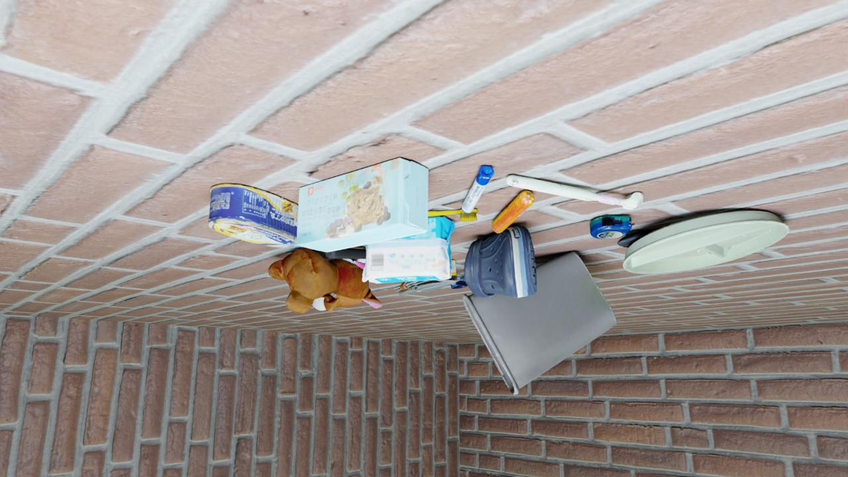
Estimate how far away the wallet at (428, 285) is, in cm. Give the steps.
Edges: (398, 290), (456, 281)
Actual size parallel to the image plane ~ 12.8 cm
Size in the image = sqrt((456 - 398)**2 + (290 - 281)**2) = 59 px
Focal length ~ 610 px
Distance = focal length * actual size / size in the image = 610 * 12.8 / 59 = 132.3 cm
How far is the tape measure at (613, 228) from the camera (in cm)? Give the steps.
Edges: (589, 227), (632, 226)
Actual size parallel to the image plane ~ 6.0 cm
Size in the image = sqrt((632 - 589)**2 + (227 - 226)**2) = 43 px
Distance = focal length * actual size / size in the image = 610 * 6.0 / 43 = 85.1 cm
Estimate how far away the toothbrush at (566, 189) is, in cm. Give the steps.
Edges: (506, 182), (642, 201)
Actual size parallel to the image plane ~ 16.4 cm
Size in the image = sqrt((642 - 506)**2 + (201 - 182)**2) = 137 px
Distance = focal length * actual size / size in the image = 610 * 16.4 / 137 = 73.0 cm
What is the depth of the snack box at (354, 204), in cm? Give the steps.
Edges: (297, 218), (428, 192)
Actual size parallel to the image plane ~ 15.4 cm
Size in the image = sqrt((428 - 297)**2 + (218 - 192)**2) = 134 px
Distance = focal length * actual size / size in the image = 610 * 15.4 / 134 = 70.1 cm
